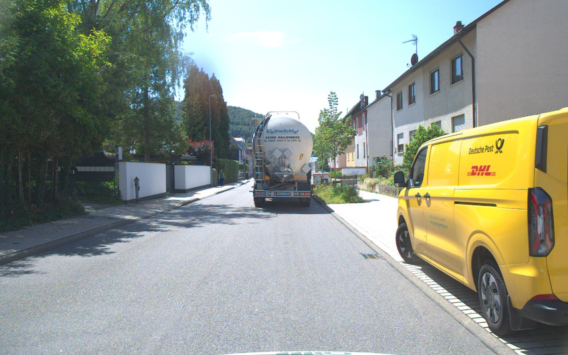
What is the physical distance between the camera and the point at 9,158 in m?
11.9

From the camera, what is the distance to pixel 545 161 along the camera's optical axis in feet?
12.2

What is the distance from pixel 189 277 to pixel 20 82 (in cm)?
709

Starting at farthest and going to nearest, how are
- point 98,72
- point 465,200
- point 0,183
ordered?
point 98,72
point 0,183
point 465,200

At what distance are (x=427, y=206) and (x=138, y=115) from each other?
28.5 m

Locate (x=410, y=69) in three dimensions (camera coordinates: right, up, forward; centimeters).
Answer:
(729, 601, 2865)

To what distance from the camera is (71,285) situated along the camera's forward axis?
650 centimetres

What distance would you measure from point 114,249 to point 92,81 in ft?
18.9

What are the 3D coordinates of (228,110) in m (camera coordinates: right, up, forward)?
(-8.24, 8.42, 65.59)

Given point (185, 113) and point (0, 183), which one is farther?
point (185, 113)

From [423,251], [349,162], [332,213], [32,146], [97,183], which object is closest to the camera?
[423,251]

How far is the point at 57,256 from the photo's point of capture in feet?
28.6

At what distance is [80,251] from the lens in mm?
9389

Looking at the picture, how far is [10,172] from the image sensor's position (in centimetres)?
1199

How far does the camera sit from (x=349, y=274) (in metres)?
7.11

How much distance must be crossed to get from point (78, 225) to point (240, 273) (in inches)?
285

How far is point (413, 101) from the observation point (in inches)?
1225

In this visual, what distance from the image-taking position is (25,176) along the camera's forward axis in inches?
523

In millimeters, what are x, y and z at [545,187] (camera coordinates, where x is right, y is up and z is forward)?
(2009, -98, 3741)

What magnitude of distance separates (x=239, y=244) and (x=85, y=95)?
21.4 feet

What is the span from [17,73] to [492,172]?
9741 mm

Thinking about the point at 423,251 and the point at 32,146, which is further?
the point at 32,146

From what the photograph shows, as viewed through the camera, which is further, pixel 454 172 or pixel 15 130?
pixel 15 130
